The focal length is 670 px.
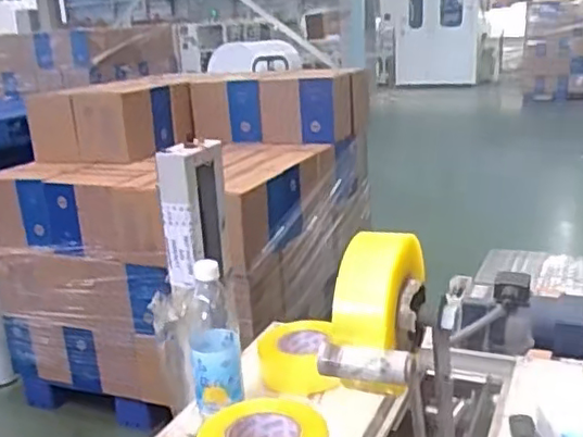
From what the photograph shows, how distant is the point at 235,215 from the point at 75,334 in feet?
3.037

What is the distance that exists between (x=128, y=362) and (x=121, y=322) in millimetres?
158

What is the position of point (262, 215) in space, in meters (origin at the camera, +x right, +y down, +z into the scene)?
(-0.093, -0.008, 2.118)

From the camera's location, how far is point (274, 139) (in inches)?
115.14

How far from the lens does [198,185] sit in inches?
37.99

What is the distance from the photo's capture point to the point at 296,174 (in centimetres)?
241.7

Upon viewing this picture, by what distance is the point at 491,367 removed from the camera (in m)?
1.039

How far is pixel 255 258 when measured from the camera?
2.128 m

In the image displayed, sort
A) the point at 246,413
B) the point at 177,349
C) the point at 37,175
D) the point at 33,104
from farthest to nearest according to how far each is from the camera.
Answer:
the point at 33,104 > the point at 37,175 > the point at 177,349 > the point at 246,413

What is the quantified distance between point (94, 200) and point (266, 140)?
0.891 meters

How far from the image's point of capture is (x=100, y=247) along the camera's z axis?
237.0 centimetres

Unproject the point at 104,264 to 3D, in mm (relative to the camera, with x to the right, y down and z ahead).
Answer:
(-676, 167, 2410)

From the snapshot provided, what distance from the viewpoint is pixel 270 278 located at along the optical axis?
7.546 ft

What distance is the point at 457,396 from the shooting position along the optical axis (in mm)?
1006

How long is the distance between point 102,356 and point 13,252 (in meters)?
0.545

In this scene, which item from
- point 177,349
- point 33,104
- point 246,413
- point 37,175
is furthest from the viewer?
point 33,104

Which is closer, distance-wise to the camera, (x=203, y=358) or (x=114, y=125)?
(x=203, y=358)

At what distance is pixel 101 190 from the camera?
90.81 inches

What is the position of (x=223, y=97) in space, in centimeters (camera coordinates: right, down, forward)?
(-29.3, -51.8, 288.2)

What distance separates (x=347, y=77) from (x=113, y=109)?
0.960 metres

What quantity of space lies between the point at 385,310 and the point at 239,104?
93.58 inches

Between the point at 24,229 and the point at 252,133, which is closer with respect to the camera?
the point at 24,229

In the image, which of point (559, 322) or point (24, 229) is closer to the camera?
point (559, 322)
